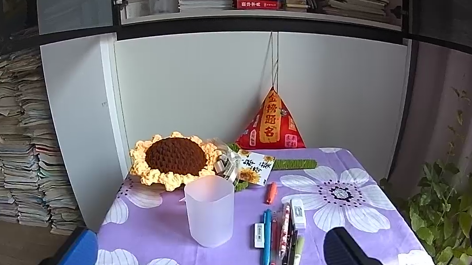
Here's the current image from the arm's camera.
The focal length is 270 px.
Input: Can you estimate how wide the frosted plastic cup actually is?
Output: Roughly 70 mm
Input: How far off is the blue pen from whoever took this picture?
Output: Roughly 482 mm
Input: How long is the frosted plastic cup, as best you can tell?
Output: Roughly 116 mm
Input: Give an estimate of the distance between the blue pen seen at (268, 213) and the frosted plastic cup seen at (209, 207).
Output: Roughly 148 mm
